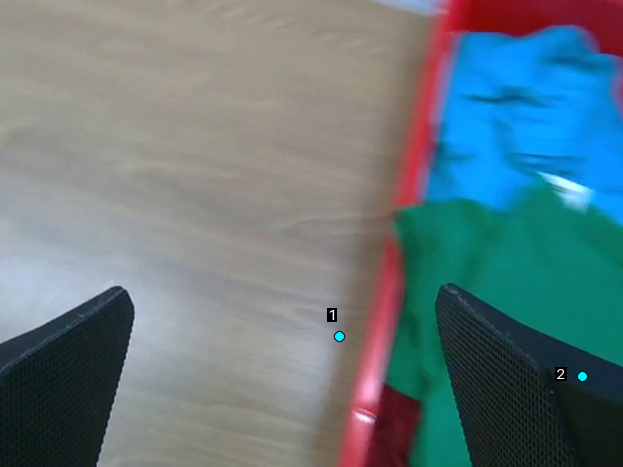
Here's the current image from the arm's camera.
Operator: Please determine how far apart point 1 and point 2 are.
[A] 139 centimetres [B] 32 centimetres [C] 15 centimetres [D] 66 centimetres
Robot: [B] 32 centimetres
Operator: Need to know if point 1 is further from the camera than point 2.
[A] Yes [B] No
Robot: [A] Yes
